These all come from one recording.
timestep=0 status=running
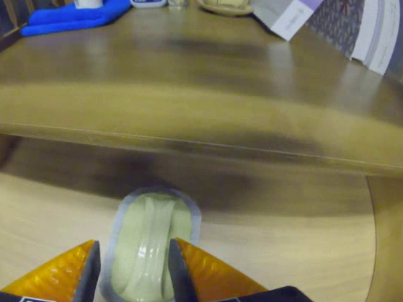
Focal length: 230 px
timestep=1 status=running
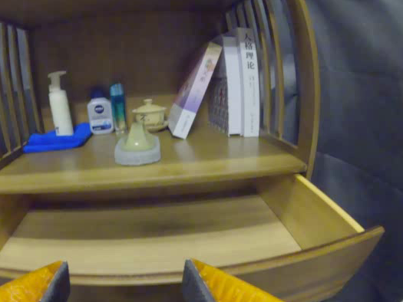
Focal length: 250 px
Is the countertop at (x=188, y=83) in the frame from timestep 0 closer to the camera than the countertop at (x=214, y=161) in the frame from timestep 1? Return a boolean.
True
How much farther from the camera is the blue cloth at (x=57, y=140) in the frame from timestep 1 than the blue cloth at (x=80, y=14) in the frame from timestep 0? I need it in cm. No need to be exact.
25 cm
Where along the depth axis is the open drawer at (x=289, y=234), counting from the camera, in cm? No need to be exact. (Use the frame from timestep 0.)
21 cm
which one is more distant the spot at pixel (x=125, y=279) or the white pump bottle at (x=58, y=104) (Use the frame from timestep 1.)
The white pump bottle at (x=58, y=104)
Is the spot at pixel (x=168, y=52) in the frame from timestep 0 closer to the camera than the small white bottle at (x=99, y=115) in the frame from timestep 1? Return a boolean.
True
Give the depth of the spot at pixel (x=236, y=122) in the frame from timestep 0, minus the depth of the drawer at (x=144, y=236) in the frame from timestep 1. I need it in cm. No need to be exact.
-24 cm
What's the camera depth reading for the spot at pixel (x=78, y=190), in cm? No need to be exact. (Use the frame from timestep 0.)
21 cm
